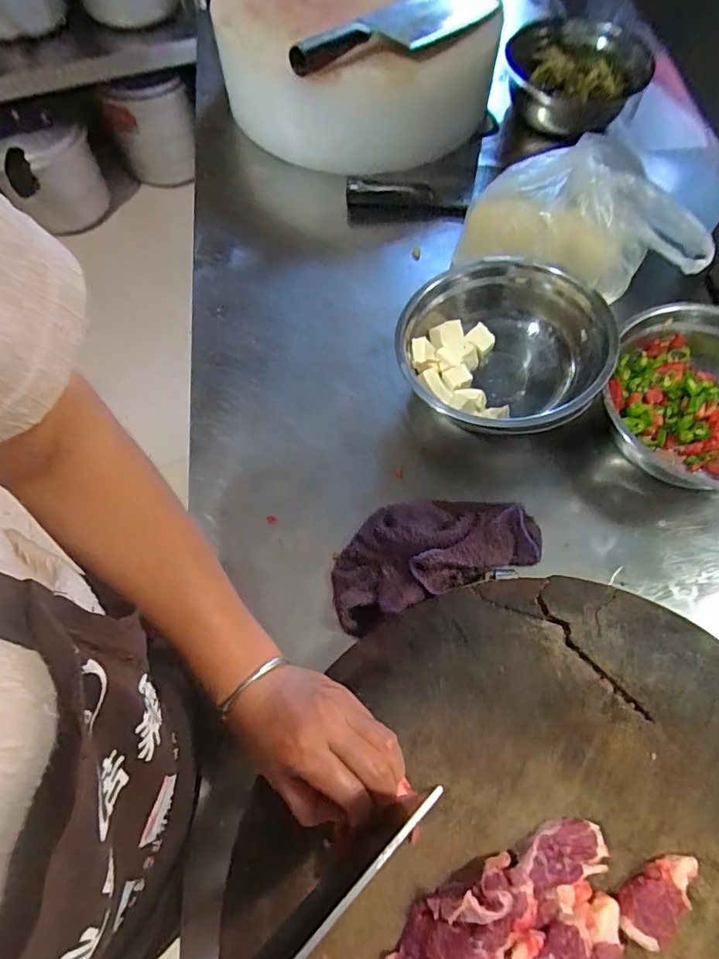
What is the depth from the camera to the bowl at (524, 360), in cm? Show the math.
Edge pixels: (394, 343), (619, 343)
Physical size across the view ≈ 22.5 cm
Size in pixels = 619 - 394 = 225 px
Focal length ≈ 490 px
Distance from the camera = focal length * physical size / size in pixels = 490 * 22.5 / 225 = 49.0 cm
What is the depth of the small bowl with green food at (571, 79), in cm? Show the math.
Edge pixels: (507, 68), (655, 68)
Physical size across the view ≈ 20.6 cm
Size in pixels = 655 - 507 = 148 px
Distance from the camera = focal length * physical size / size in pixels = 490 * 20.6 / 148 = 68.2 cm
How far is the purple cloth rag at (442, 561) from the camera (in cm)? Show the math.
Edge pixels: (333, 605), (535, 521)
Physical size across the view ≈ 19.5 cm
Size in pixels = sqrt((535 - 333)^2 + (605 - 521)^2) = 219 px
Distance from the camera = focal length * physical size / size in pixels = 490 * 19.5 / 219 = 43.6 cm
